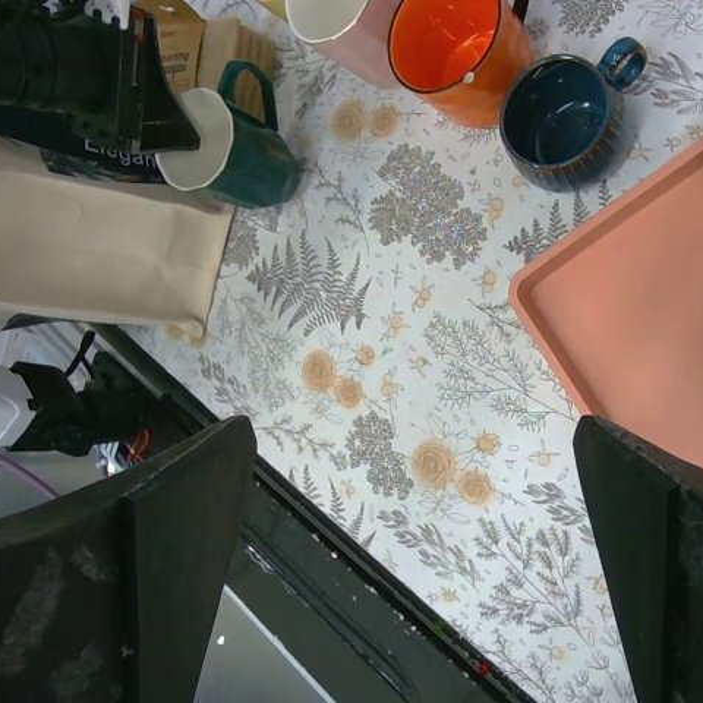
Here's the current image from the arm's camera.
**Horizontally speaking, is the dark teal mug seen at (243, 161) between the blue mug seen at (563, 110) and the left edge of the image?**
yes

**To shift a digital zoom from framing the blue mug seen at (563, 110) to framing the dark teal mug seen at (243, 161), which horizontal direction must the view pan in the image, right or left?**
left

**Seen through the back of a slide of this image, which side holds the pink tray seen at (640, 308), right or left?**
left

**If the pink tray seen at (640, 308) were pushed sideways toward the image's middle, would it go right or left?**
left

